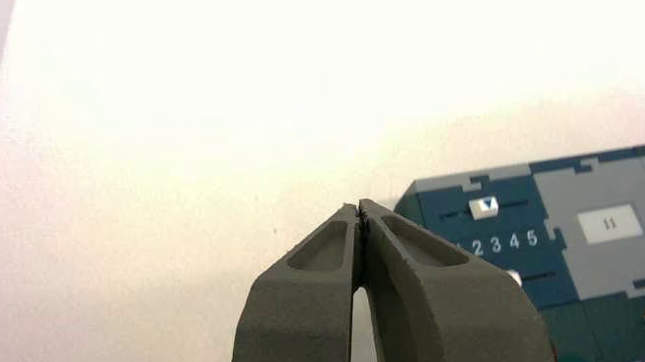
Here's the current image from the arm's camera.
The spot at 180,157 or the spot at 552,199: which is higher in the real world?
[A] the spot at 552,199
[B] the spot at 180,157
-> [A]
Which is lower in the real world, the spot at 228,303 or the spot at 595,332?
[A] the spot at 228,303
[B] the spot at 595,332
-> [A]
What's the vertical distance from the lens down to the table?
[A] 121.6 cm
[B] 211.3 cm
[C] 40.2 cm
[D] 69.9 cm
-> [C]
